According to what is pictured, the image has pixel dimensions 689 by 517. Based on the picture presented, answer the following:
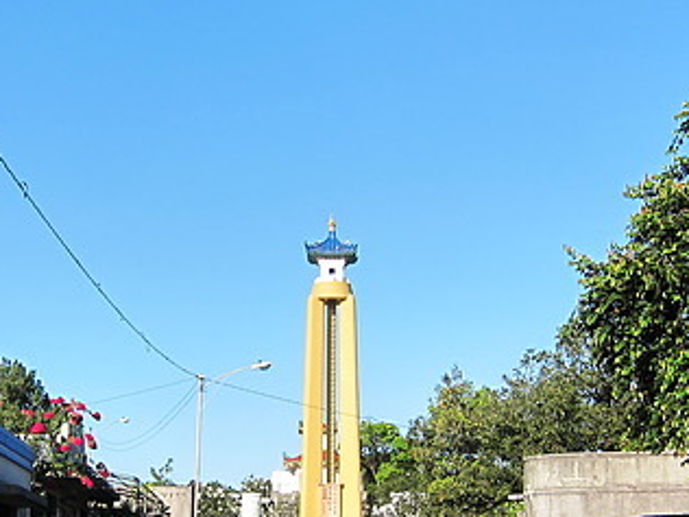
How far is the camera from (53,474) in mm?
26306

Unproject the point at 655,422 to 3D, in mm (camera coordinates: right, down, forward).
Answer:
(4213, 2230, 18969)

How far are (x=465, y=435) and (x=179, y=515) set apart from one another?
13999 mm

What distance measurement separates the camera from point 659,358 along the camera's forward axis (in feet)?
60.5

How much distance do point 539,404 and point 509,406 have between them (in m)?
1.02

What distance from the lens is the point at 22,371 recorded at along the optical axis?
6737 centimetres

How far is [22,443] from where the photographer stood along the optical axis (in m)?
23.9

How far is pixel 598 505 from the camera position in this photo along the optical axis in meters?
35.8

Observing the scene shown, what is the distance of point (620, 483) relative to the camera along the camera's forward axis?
35.8 m

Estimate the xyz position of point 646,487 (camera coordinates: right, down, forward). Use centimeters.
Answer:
(777, 591, 3585)

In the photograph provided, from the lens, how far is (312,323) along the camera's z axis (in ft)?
260

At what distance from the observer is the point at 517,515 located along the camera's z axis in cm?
4332

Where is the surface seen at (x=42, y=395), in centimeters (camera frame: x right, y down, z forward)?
(-1455, 661, 6615)

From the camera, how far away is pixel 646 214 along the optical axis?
1855cm
